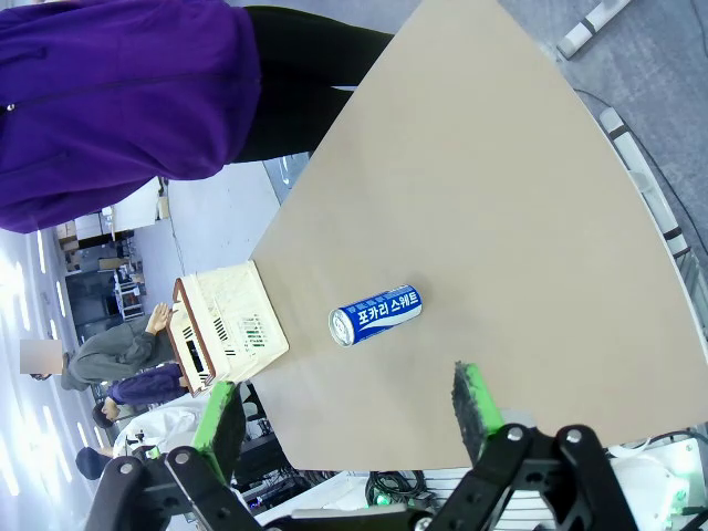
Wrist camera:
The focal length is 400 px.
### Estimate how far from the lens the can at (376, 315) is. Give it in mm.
521 millimeters

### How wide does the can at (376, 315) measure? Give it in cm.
4.7 centimeters

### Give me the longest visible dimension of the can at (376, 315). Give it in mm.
140 millimeters

